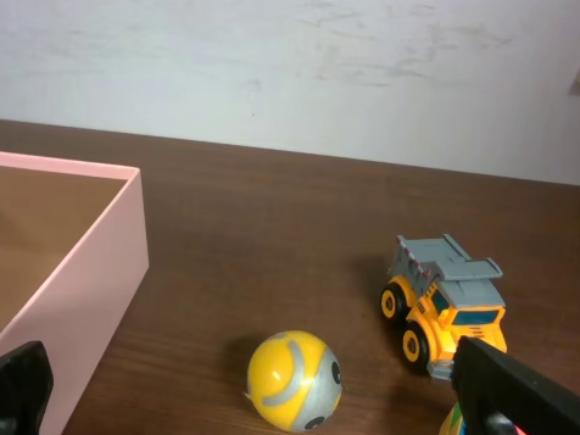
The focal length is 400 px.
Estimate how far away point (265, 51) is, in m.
0.544
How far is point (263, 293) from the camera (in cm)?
35.0
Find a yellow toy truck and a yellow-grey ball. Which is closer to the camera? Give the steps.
Yellow toy truck: pixel (446, 311), depth ≈ 26.2 cm
Yellow-grey ball: pixel (294, 379), depth ≈ 22.1 cm
Compare the depths: 22.1 < 26.2
Closer: yellow-grey ball
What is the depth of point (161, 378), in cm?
27.5
